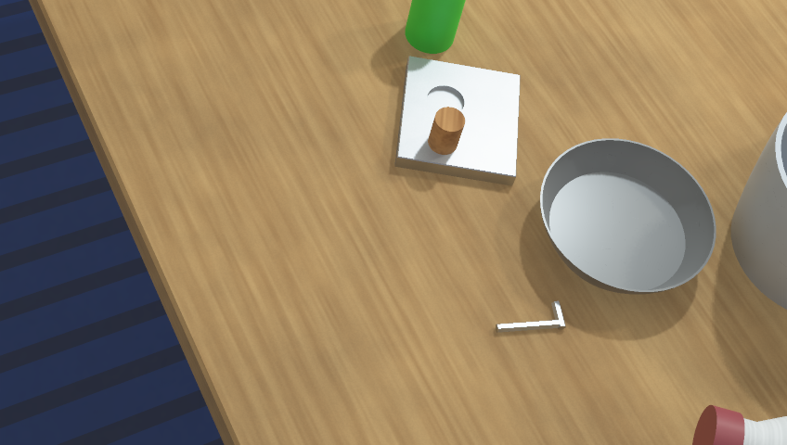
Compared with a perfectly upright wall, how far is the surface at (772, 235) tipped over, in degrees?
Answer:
6
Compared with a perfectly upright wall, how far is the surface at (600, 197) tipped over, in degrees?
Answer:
90
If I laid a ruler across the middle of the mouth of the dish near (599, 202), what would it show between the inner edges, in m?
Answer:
0.09
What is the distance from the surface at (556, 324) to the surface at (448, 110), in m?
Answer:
0.13
